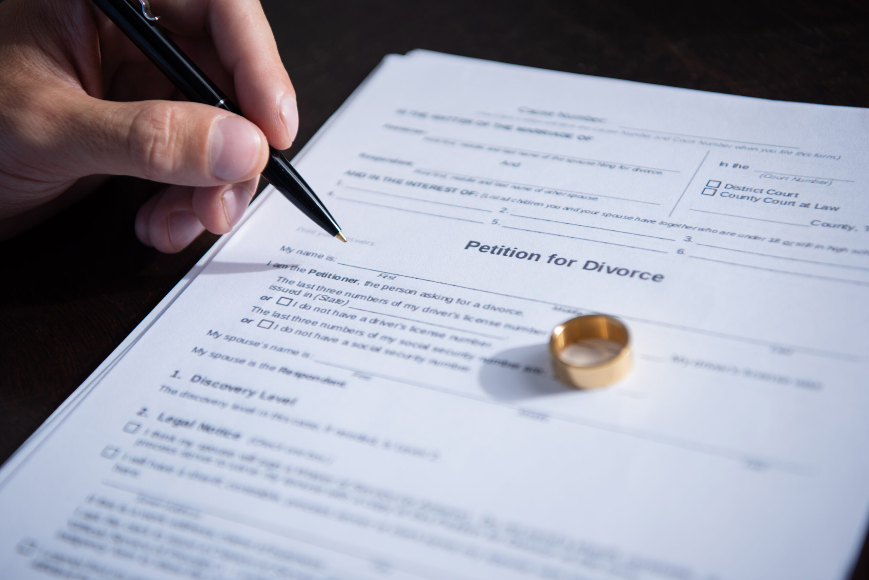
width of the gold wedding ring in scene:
2 cm
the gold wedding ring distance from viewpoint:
23 cm
